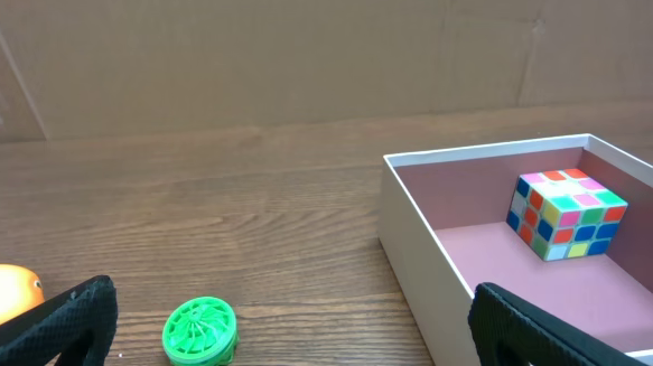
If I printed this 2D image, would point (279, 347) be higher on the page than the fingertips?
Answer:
no
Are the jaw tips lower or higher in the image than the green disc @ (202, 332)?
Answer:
higher
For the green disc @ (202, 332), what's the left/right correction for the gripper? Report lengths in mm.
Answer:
left: 63 millimeters
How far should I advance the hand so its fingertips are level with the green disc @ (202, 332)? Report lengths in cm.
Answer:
10 centimeters
